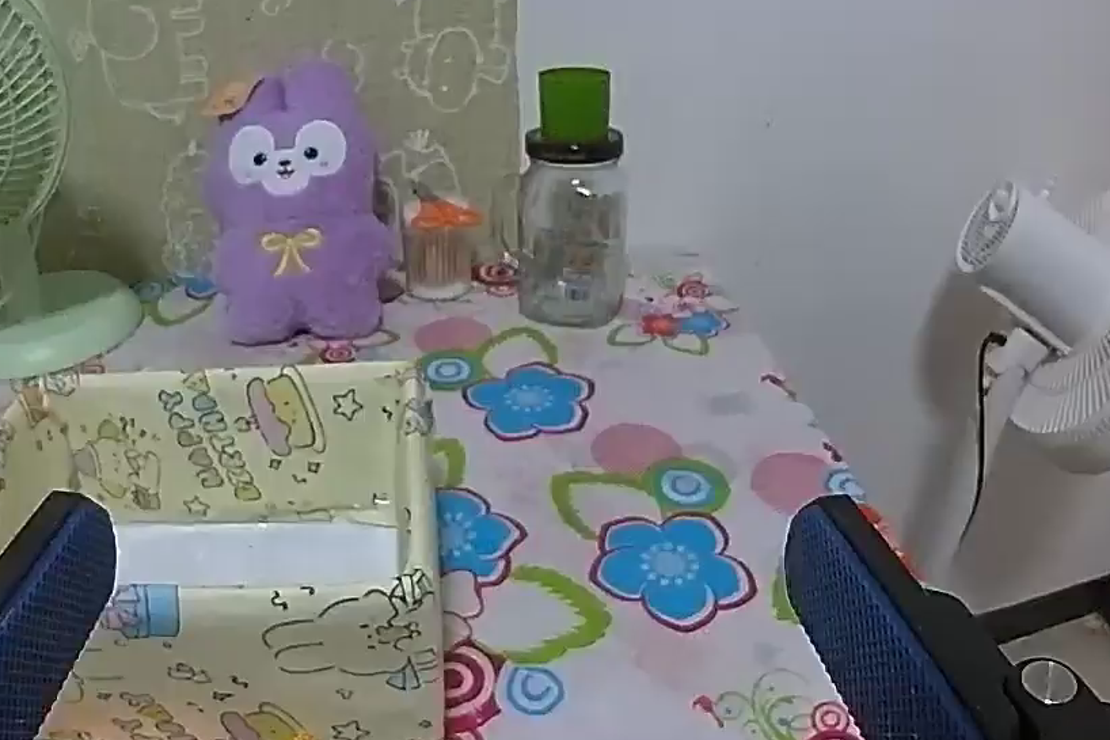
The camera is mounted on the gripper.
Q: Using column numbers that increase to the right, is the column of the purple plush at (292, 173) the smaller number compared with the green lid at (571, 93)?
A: Yes.
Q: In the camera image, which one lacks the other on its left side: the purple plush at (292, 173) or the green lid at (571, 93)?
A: The purple plush.
